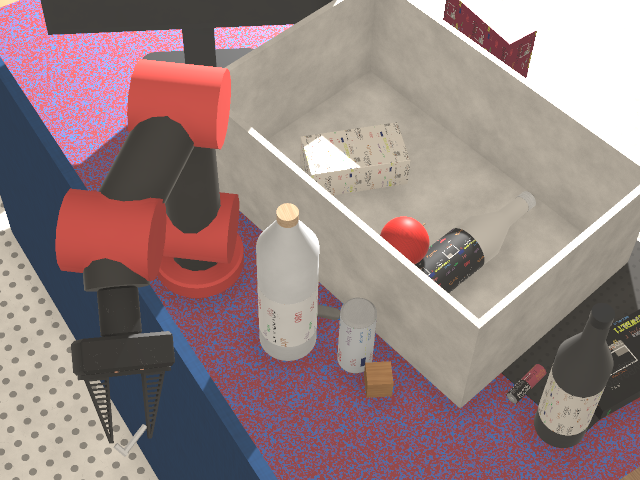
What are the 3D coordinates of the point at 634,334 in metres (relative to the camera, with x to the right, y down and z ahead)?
(0.481, 0.144, 1.795)

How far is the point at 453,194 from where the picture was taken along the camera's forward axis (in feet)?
6.511

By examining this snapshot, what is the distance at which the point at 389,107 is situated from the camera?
210.2cm

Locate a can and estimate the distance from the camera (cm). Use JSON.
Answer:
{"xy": [356, 334], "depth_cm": 168.5}

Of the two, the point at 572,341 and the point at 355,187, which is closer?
the point at 572,341

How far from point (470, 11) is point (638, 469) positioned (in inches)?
38.93

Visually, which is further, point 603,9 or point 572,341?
point 603,9

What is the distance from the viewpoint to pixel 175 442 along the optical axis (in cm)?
198.8

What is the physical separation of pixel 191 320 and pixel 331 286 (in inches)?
8.87

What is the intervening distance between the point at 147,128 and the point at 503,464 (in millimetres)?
696

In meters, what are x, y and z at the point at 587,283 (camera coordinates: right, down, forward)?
(0.414, 0.067, 1.815)

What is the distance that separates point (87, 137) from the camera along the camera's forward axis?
2.051 metres

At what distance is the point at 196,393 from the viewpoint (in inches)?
64.88

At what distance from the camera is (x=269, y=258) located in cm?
160.1

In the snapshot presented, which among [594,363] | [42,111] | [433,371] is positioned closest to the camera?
[594,363]

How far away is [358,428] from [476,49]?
2.086 ft

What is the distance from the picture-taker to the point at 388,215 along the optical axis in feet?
6.413

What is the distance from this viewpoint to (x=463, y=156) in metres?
2.036
